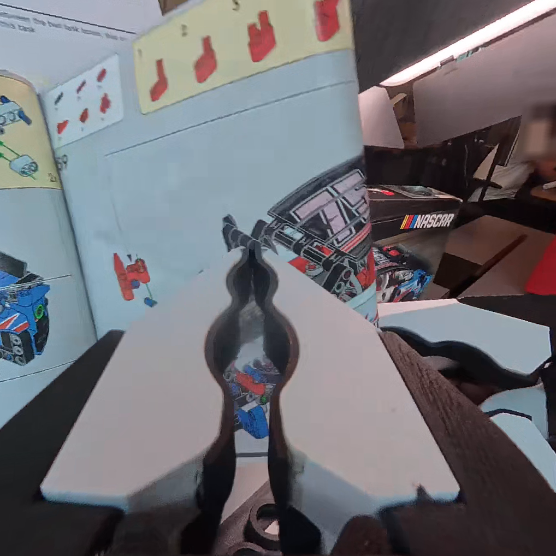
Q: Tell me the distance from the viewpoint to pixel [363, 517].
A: 2.4 inches
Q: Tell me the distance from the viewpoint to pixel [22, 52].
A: 8.2 inches
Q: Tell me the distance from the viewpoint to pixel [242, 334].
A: 6.5 inches
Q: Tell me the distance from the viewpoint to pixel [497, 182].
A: 108.2 inches
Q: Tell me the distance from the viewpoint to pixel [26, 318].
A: 7.2 inches
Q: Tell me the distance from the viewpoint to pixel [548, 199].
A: 98.3 inches
